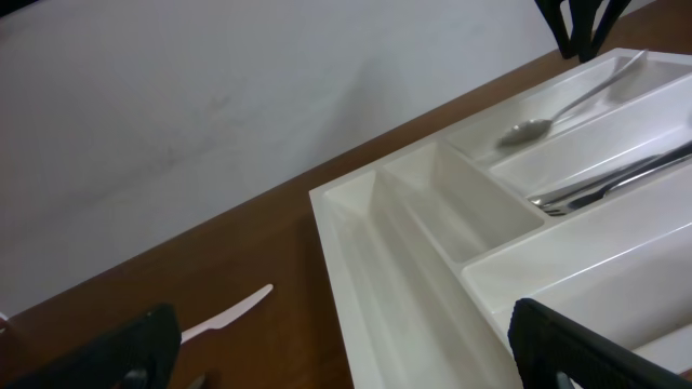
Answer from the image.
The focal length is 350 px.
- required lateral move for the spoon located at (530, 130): right
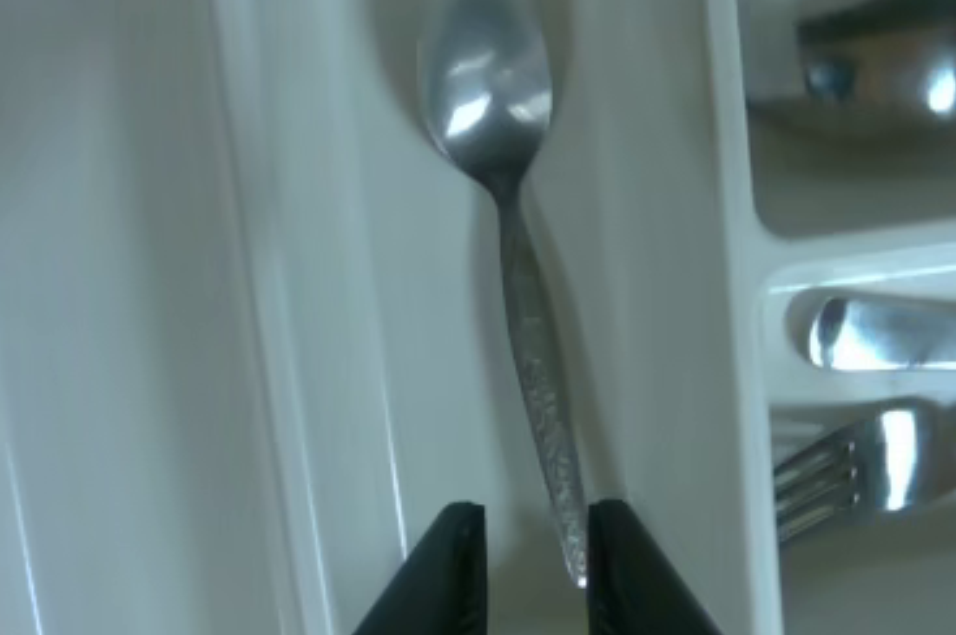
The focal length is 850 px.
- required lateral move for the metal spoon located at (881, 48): right
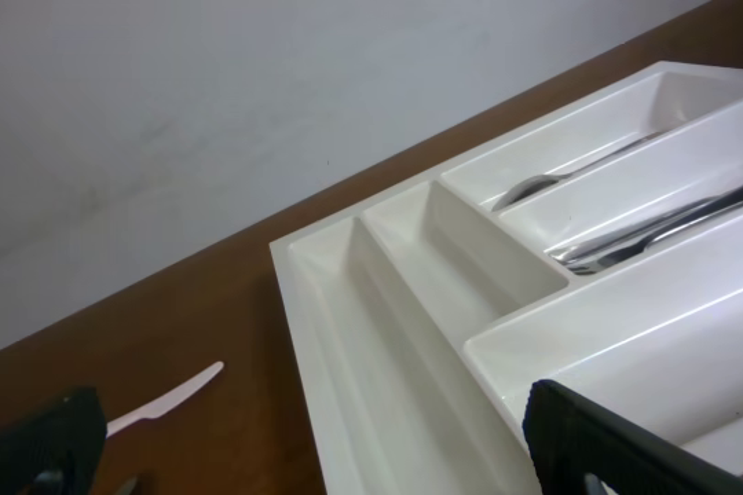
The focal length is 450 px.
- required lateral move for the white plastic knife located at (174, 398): left
